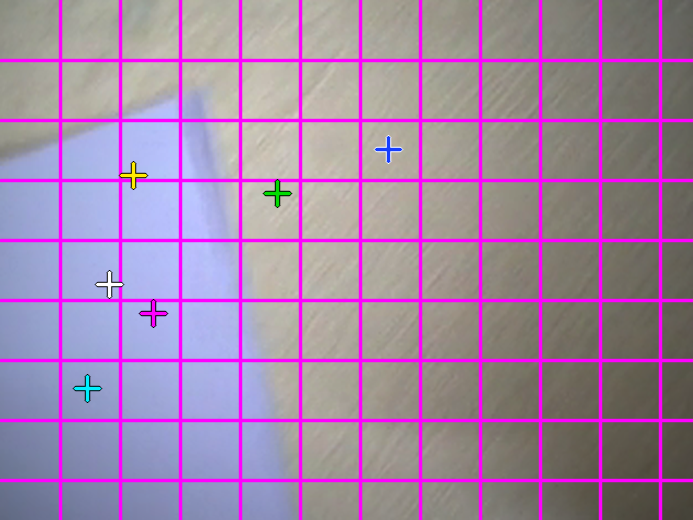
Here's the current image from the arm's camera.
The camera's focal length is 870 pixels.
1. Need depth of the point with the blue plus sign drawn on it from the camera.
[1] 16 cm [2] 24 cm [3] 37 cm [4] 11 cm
4
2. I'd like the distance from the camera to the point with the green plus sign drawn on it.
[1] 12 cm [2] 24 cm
1
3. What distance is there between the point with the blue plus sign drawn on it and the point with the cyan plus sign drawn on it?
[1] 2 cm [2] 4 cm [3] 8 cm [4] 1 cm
3
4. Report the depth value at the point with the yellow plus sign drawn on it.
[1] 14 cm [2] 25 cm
1
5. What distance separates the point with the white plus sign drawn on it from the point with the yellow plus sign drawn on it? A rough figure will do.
2 cm
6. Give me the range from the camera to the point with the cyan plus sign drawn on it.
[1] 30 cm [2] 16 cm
2
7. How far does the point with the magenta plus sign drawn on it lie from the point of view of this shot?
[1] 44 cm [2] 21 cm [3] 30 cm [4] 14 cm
4
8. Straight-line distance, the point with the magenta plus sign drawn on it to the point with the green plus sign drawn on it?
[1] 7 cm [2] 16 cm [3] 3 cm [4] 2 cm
3
